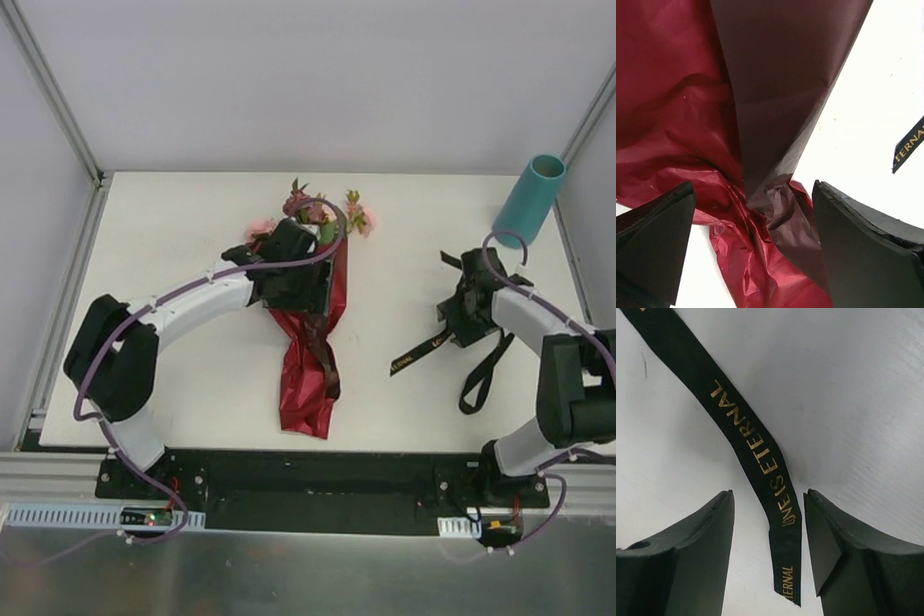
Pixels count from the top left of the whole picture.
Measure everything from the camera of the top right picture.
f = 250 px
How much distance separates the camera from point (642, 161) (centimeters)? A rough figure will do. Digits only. 16
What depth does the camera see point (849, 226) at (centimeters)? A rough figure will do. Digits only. 10
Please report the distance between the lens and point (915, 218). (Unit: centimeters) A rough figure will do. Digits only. 34
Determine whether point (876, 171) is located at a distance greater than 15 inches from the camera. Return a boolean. False
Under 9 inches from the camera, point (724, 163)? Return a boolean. True
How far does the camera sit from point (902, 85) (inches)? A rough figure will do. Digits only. 10
